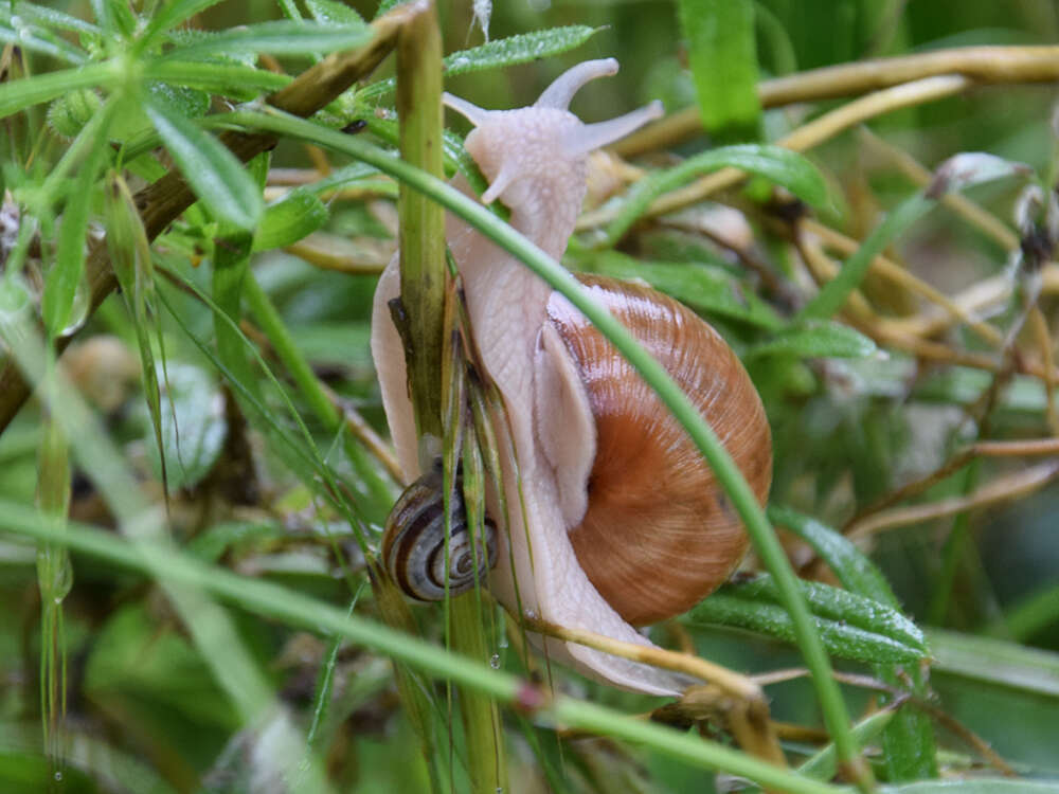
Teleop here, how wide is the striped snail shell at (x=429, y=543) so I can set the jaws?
Looks like 1.3 centimetres.
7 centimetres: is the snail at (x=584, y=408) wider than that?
No
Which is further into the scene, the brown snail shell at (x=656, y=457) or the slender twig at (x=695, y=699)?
Probably the brown snail shell.
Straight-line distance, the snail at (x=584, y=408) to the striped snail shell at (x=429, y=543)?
About 2.6 centimetres, straight-line.
